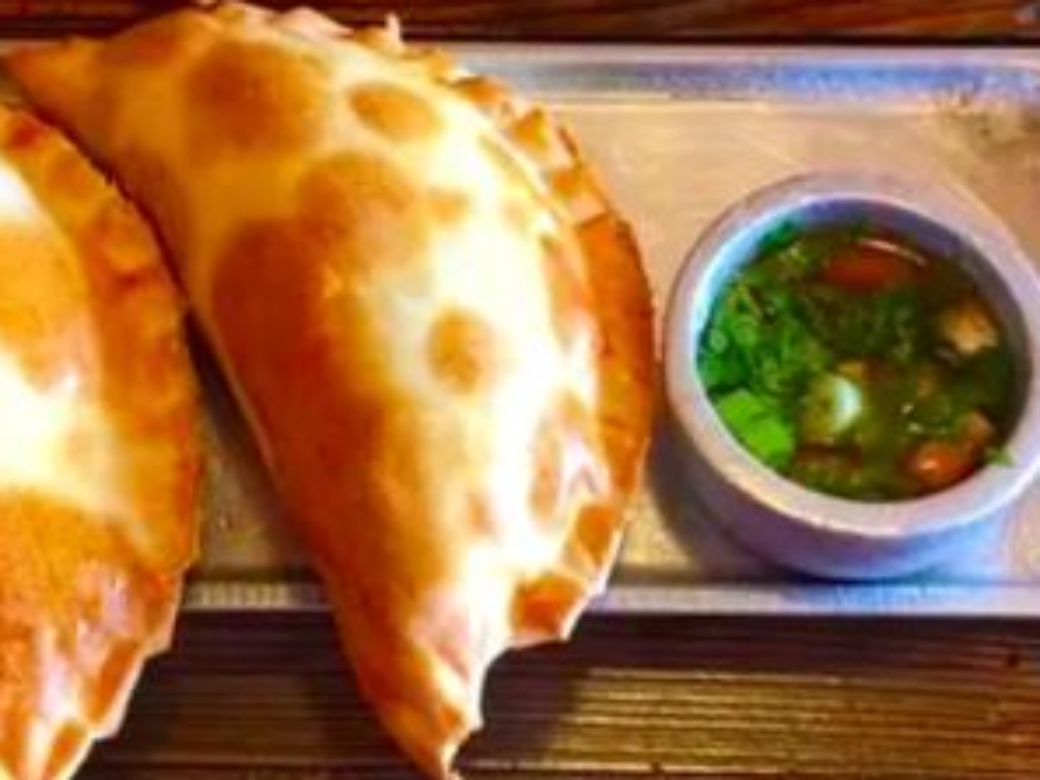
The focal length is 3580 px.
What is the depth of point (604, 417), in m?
0.584
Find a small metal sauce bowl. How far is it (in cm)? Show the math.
Position in the image: (831, 515)
Edges: (807, 571), (919, 183)
Apparent size = √((919 - 807)² + (571 - 183)²) = 404 px
Real size ≈ 6.4 cm
Distance from the camera = focal length · real size / apparent size = 3580 · 6.4 / 404 = 56.7 cm
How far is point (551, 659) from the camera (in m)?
0.576
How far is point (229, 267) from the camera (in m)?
0.591
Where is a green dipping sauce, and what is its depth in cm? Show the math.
Position in the image: (859, 365)
Edges: (709, 309), (1010, 421)
Apparent size = √((1010 - 709)² + (421 - 309)²) = 321 px
Real size ≈ 5.2 cm
Distance from the camera = focal length · real size / apparent size = 3580 · 5.2 / 321 = 58.0 cm
